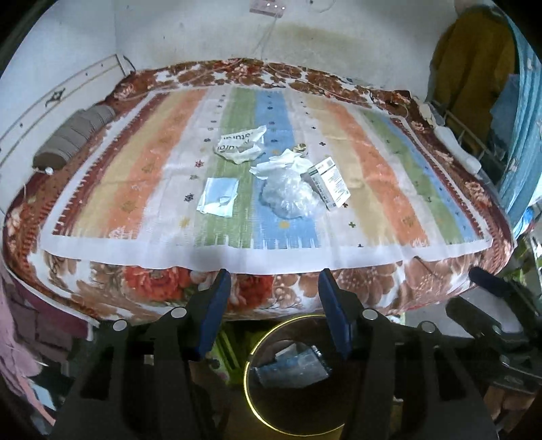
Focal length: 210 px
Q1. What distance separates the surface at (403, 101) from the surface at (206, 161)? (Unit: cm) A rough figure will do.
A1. 129 cm

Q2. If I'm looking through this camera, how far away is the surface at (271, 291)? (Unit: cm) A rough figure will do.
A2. 32 cm

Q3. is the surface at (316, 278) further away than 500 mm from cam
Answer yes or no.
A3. No

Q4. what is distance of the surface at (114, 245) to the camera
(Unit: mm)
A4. 299 mm

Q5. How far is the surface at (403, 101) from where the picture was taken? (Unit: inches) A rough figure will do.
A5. 38 in

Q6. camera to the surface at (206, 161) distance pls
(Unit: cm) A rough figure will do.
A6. 47 cm

